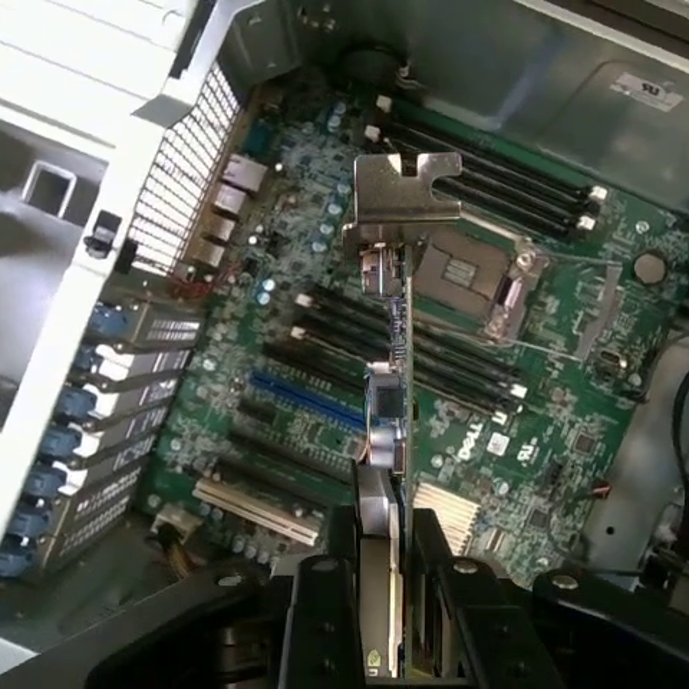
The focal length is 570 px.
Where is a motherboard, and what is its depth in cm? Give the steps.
Pixel: (549, 297)
Opposite edges: (201, 281), (620, 444)
Apparent size = √((620 - 201)² + (444 - 281)²) = 450 px
Actual size ≈ 29.3 cm
Distance from the camera = focal length · actual size / apparent size = 570 · 29.3 / 450 = 37.1 cm
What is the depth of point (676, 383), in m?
0.371
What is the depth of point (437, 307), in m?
0.370
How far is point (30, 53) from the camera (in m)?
0.400
